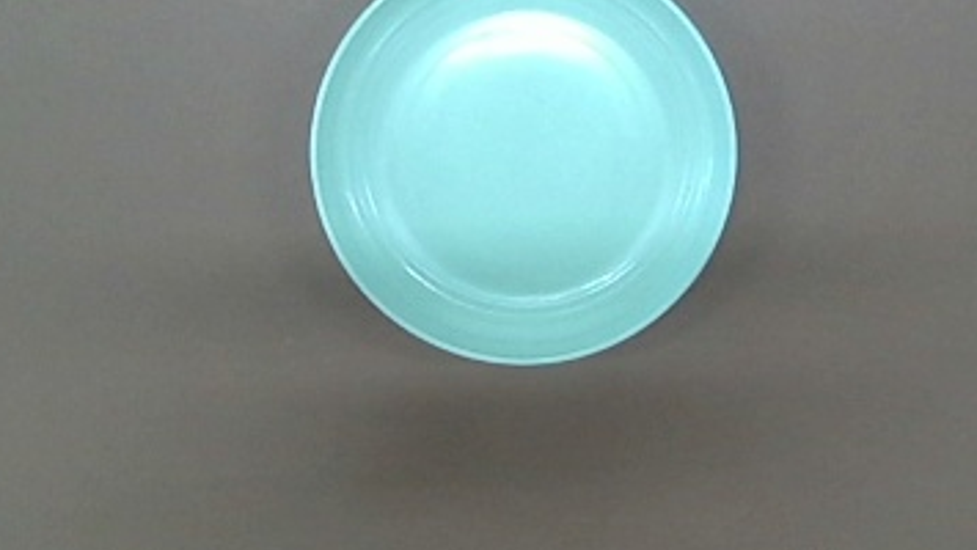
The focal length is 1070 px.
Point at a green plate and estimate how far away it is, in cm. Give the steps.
Position in the image: (527, 144)
Edge pixels: (312, 154), (736, 154)
Apparent span = 736 − 312 = 424 px
Actual span ≈ 19.8 cm
Distance = focal length × actual span ÷ apparent span = 1070 × 19.8 ÷ 424 = 50.0 cm
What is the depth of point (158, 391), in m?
0.534
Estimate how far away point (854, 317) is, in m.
0.531
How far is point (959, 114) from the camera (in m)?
0.519
